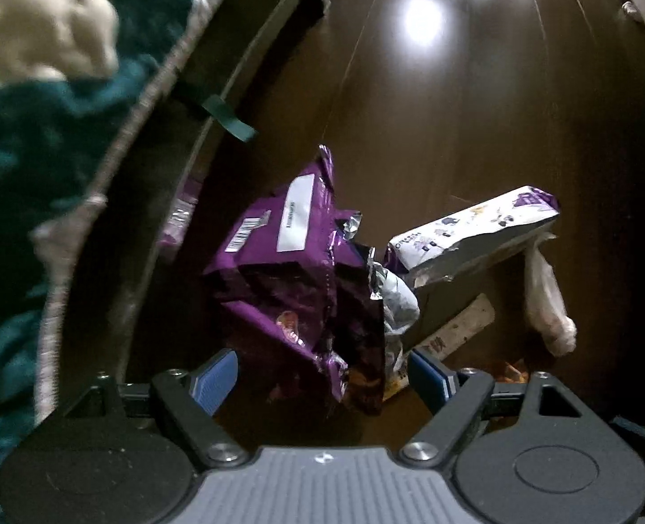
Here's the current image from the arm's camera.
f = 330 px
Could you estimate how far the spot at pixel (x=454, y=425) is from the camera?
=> It's roughly 6.7 cm from the lens.
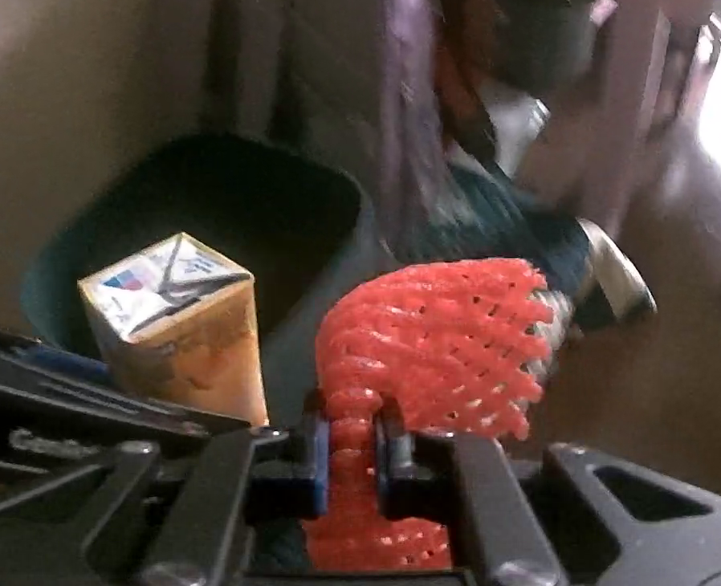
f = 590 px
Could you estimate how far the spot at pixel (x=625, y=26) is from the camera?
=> It's roughly 57.7 cm from the lens.
